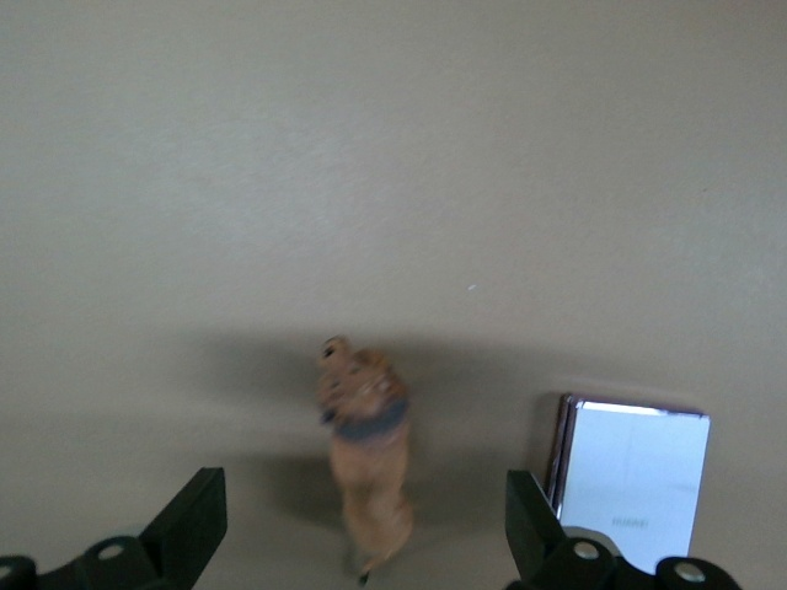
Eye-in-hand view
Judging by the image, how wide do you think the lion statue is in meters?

0.032

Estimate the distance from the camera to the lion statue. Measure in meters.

0.186

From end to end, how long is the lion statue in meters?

0.093

